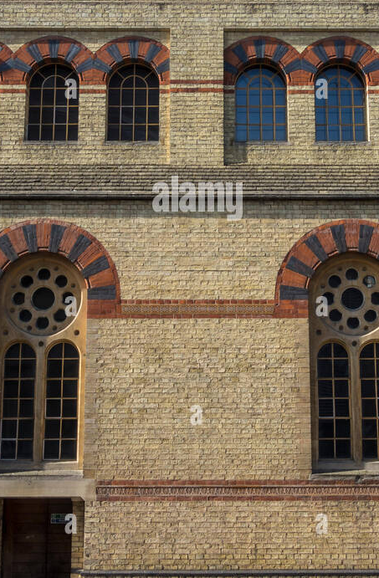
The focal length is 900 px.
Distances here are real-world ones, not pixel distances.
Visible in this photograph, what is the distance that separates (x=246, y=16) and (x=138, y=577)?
1010 cm

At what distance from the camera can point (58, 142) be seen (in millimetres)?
16646

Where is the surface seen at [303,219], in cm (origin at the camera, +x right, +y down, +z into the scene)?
(201, -123, 1592)

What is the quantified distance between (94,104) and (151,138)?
4.01 feet

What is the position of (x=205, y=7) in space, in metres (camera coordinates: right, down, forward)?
(0.30, -5.27, 16.68)

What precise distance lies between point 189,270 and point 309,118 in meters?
3.73

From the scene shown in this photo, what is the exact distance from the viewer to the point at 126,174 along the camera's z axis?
52.9 ft

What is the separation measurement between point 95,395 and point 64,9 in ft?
23.6

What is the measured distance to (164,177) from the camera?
16120 mm

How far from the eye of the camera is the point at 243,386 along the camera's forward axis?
50.5ft

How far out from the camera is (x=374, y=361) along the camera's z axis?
1595 cm

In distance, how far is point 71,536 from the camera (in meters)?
15.7

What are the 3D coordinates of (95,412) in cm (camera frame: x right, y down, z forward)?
(-157, 207, 1535)

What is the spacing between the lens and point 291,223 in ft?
52.2

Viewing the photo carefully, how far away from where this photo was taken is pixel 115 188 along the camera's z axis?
16.0m

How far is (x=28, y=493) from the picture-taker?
15.2 m

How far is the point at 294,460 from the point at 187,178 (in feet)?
17.2

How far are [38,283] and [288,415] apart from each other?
16.3ft
